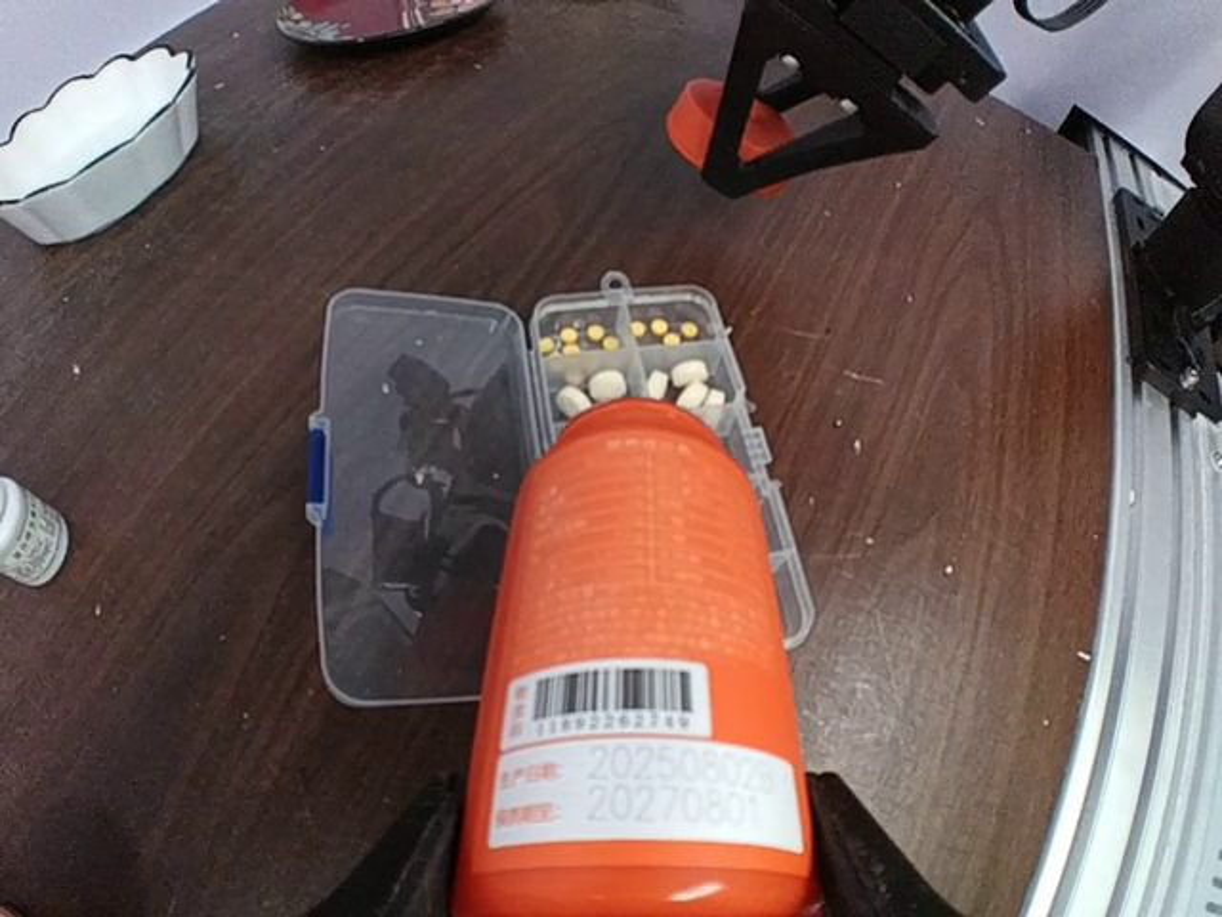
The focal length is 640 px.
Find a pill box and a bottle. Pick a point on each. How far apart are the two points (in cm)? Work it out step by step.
Pill box: pixel (434, 419), depth ≈ 18.8 cm
Bottle: pixel (638, 788), depth ≈ 6.8 cm
Difference in the image plane ≈ 8.0 cm
Depth difference = 18.8 - 6.8 = 12.0 cm
Total distance = √(difference in the image plane² + depth difference²) = √(8.0² + 12.0²) = 14.4 cm
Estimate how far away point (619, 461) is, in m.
0.109
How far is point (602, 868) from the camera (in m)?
0.062
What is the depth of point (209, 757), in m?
0.151
